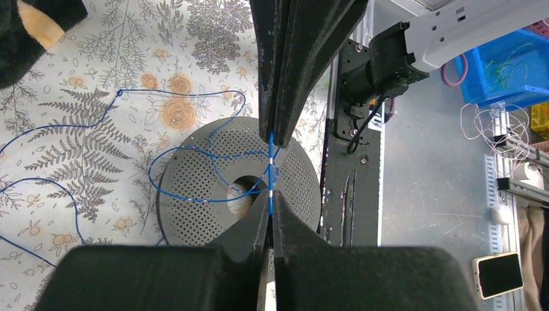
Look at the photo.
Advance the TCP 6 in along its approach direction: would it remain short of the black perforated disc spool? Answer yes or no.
no
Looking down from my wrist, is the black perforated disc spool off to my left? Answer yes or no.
yes
